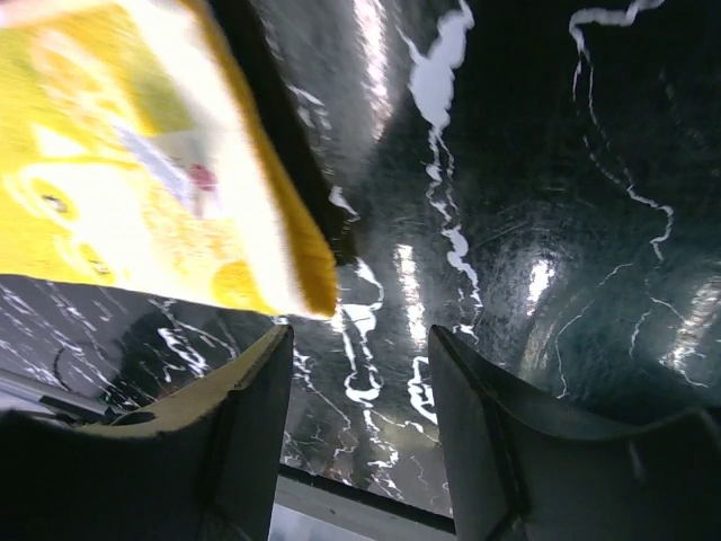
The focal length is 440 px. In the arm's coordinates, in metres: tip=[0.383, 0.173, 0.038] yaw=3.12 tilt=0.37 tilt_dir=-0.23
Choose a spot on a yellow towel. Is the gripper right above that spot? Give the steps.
Yellow towel: at (171, 129)
Where the gripper would land: (386, 277)
Gap right in the image ~ -0.064 m
Gap up in the image ~ 0.057 m
Image right, in the arm's axes = (cos(yaw), sin(yaw)) = (cos(3.12), sin(3.12)) = (-1.000, 0.022)
Image up, in the arm's axes = (-sin(yaw), cos(yaw)) = (-0.022, -1.000)
Move = gap right * image right + gap up * image up = -0.064 * (-1.000, 0.022) + 0.057 * (-0.022, -1.000) = (0.063, -0.058) m
New position = tip + move = (0.383, 0.173) + (0.063, -0.058) = (0.446, 0.115) m
Distance to move = sqrt(0.063**2 + (-0.058)**2) = 0.086 m
Lined up (within 0.02 m)? 0.086 >= 0.02, so no
